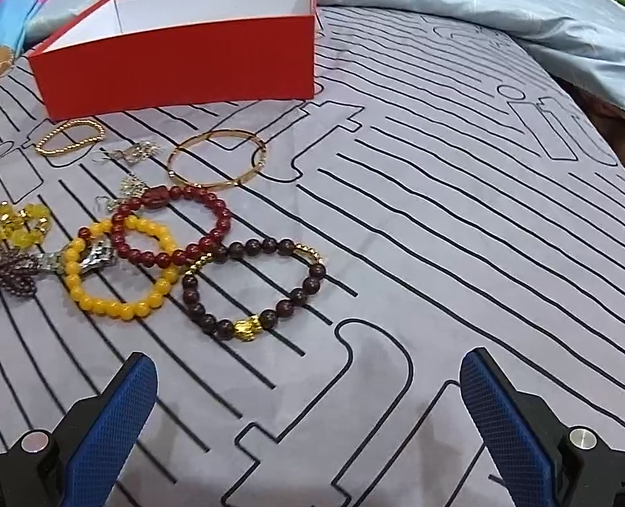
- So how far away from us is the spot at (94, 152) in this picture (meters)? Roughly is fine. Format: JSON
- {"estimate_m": 0.25}
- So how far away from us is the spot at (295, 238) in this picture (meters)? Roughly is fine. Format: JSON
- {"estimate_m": 0.20}
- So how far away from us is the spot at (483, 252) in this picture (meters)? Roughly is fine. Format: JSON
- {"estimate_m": 0.20}
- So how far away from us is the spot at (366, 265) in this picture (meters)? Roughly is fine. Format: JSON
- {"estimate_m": 0.19}
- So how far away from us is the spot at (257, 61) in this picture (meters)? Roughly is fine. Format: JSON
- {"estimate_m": 0.26}
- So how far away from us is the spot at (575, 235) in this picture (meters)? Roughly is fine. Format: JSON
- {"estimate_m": 0.20}
